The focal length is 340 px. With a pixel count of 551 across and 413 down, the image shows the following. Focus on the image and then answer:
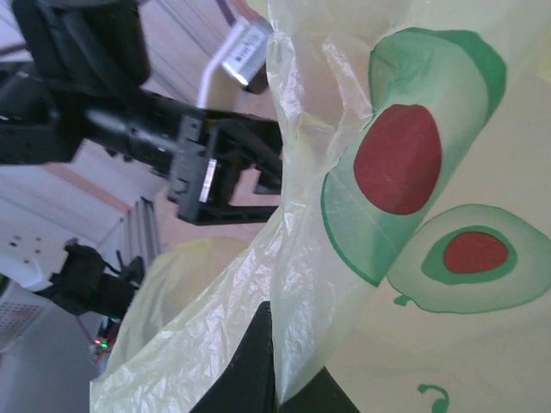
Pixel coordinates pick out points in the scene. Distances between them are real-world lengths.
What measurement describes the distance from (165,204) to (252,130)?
520 mm

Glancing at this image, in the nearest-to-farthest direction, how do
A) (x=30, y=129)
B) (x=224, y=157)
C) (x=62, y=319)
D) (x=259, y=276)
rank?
1. (x=259, y=276)
2. (x=224, y=157)
3. (x=30, y=129)
4. (x=62, y=319)

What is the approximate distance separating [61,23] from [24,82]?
0.240ft

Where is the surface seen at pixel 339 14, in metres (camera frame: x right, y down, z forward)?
(0.028, -0.080, 0.142)

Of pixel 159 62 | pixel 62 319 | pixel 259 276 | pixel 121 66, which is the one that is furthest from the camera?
pixel 62 319

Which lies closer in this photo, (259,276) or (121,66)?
(259,276)

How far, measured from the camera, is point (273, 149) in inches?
9.79

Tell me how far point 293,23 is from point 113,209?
794 millimetres

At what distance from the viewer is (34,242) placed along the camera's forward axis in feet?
1.45

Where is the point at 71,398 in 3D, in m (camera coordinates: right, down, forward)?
(-0.336, 0.322, 0.557)

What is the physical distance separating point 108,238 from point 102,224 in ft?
0.14

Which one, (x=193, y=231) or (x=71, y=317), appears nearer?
(x=193, y=231)

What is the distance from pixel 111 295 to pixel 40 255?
0.410ft

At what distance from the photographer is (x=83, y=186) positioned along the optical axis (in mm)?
773

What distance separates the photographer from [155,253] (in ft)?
2.05

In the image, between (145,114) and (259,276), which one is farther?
(145,114)

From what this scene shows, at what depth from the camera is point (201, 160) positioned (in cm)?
20.2

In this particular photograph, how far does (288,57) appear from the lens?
0.15 meters

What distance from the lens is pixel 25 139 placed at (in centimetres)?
24.7

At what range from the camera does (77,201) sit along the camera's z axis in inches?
30.90

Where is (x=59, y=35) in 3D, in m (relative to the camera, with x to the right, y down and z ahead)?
(-0.133, -0.105, 0.208)

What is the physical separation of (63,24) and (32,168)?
24.82 inches

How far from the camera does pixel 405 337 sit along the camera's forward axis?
0.860 feet
